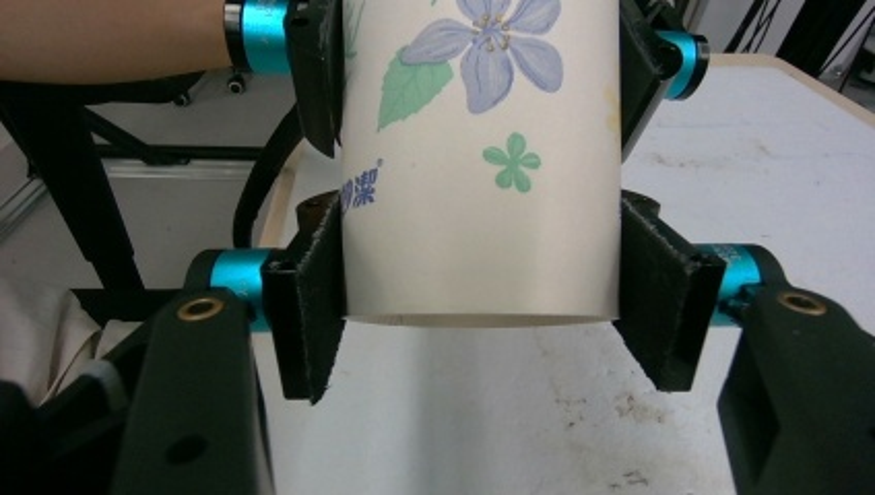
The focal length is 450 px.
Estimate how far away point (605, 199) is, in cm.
8.7
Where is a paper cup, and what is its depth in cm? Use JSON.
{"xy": [481, 188], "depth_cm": 7.9}
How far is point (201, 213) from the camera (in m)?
1.229
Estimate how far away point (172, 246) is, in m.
1.139
